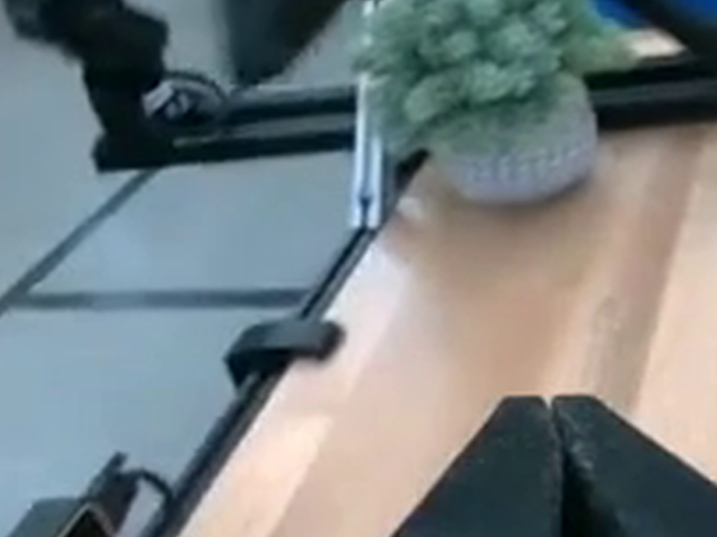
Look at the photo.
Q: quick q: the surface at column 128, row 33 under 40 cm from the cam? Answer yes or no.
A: No.
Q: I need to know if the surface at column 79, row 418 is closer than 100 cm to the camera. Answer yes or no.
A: No.
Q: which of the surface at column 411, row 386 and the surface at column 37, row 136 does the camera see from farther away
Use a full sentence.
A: When the surface at column 411, row 386 and the surface at column 37, row 136 are compared by camera distance, the farther is the surface at column 37, row 136.
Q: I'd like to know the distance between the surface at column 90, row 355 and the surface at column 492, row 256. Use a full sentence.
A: The real-world distance between the surface at column 90, row 355 and the surface at column 492, row 256 is approximately 187.4 cm.
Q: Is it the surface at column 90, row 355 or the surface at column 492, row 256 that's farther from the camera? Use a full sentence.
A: Ranking the surface at column 90, row 355 and the surface at column 492, row 256 by depth, the farther comes out as the surface at column 90, row 355.
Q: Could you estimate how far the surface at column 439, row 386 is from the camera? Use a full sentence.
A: The camera's distance to the surface at column 439, row 386 comes out to 54.3 cm.
